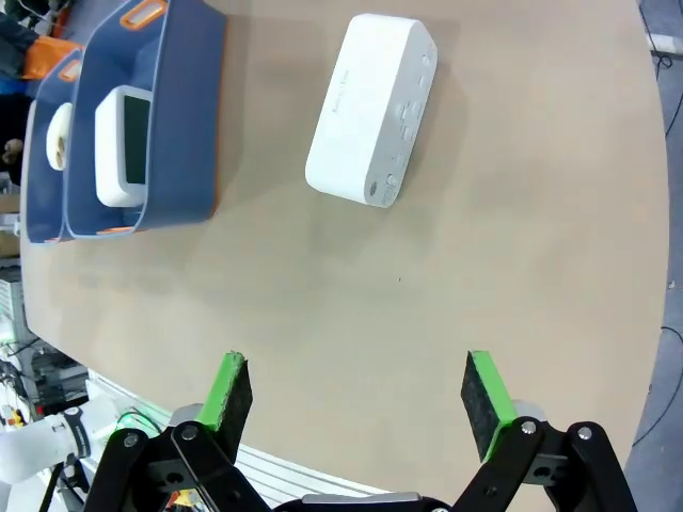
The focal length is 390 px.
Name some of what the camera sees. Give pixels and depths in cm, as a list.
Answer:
- white block (372, 107): 23.0 cm

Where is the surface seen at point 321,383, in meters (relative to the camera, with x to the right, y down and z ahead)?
(-0.019, 0.111, 0.345)

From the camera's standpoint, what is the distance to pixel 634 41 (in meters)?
0.201

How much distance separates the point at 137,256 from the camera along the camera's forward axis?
464 mm

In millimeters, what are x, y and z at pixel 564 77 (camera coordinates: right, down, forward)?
(167, -141, 233)

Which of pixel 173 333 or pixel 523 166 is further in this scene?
pixel 173 333

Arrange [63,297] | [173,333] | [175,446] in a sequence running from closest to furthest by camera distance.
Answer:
[175,446], [173,333], [63,297]

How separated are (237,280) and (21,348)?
1625 millimetres

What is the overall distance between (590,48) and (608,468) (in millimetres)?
292

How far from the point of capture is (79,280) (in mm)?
556

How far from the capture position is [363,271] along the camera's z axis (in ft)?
1.048

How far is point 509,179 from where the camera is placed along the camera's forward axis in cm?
26.2

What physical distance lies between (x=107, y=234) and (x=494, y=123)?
375 millimetres

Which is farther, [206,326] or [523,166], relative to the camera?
[206,326]

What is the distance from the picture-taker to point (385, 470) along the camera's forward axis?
322 millimetres

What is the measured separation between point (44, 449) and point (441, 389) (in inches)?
31.97

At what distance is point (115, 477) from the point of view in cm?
7.3

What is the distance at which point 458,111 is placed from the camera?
0.273m
